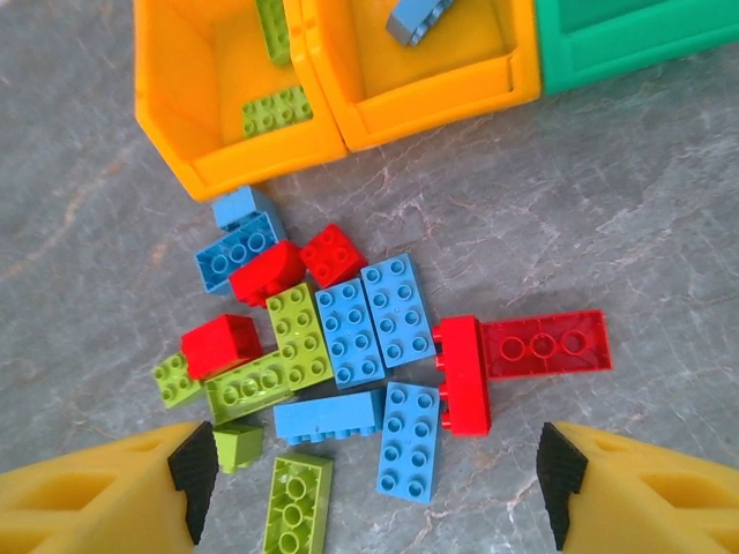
Operator: If the lime brick at pixel [293, 316] were slid straight toward the blue brick at pixel [407, 476], would it move right or left across the image?
Robot: right
Operator: If you extend the line from the lime brick at pixel [293, 316] through the blue brick at pixel [407, 476] beyond the blue brick at pixel [407, 476], does it keep heading left or right horizontally?
Robot: right
Operator: Stitching this image onto the right end of a panorama, would the orange container at pixel [203, 64] sit nearer the stitch line than the far edge?
Robot: yes
